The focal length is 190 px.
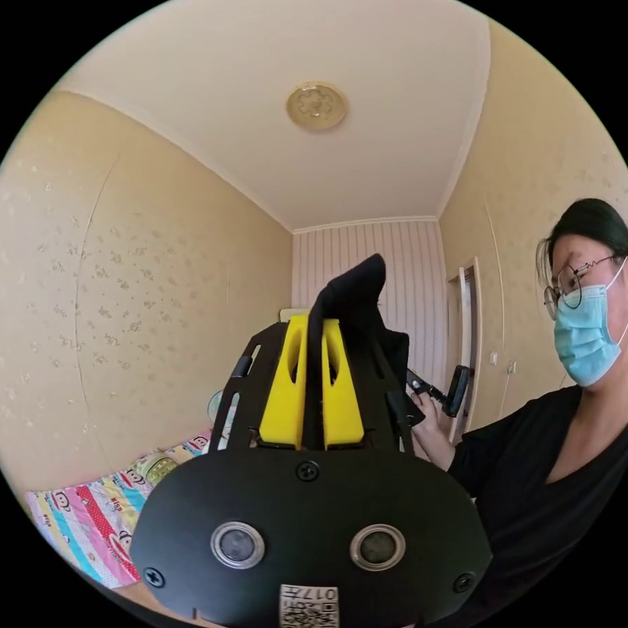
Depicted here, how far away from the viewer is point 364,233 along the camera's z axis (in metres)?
3.157

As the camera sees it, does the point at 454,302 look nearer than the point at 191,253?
No

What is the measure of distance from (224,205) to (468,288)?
3172mm

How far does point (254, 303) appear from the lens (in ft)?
8.181

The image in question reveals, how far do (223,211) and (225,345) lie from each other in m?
1.543

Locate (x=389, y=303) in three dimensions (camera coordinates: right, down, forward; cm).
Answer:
(119.8, -16.3, 297.0)

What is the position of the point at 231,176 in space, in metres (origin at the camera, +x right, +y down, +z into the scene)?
(-1.035, -1.723, 1.957)

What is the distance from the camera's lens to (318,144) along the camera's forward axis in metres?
1.608

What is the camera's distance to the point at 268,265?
280.3 cm

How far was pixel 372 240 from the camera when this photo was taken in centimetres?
310.2

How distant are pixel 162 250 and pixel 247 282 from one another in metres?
1.172

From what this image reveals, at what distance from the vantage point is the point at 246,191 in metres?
2.251

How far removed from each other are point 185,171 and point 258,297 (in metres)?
1.774

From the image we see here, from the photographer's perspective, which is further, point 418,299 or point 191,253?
point 418,299

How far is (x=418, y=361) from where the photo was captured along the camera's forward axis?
2.770 metres

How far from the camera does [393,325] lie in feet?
9.485

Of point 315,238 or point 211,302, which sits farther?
point 315,238

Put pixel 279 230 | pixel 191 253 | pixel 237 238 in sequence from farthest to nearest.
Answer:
1. pixel 279 230
2. pixel 237 238
3. pixel 191 253

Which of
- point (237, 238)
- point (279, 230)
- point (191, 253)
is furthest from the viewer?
point (279, 230)

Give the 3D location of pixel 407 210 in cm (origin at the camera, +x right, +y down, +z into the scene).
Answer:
(151.8, -170.8, 273.4)

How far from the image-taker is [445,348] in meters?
2.635

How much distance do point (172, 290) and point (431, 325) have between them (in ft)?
11.047

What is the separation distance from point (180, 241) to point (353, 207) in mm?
2503
